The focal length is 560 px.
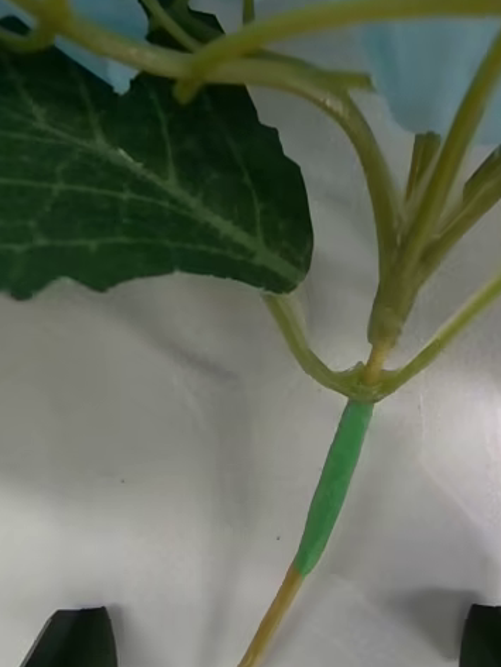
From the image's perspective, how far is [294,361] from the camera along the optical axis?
0.300 feet

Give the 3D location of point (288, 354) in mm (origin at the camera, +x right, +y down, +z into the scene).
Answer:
(6, 4, 91)

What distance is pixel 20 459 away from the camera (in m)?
0.098

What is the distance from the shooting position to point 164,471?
0.097 metres

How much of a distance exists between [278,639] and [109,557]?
0.115 ft

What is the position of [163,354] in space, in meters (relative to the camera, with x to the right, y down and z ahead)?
(-0.014, 0.004, 0.093)

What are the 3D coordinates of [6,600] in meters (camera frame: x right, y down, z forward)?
(-0.046, 0.050, 0.104)

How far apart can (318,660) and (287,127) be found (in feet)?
0.313

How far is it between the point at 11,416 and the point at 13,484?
1.3 centimetres

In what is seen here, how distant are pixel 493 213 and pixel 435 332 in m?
0.021

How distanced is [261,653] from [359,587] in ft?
0.075

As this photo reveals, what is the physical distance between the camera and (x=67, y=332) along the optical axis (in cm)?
9.3

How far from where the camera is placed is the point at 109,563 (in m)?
0.101

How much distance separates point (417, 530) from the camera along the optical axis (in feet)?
0.313

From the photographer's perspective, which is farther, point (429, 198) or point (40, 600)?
point (40, 600)

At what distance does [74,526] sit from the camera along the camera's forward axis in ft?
0.328

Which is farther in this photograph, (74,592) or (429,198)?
(74,592)

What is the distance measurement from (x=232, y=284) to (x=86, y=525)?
0.051m

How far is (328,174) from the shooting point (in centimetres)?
8.6

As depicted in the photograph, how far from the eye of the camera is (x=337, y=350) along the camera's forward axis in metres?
0.091
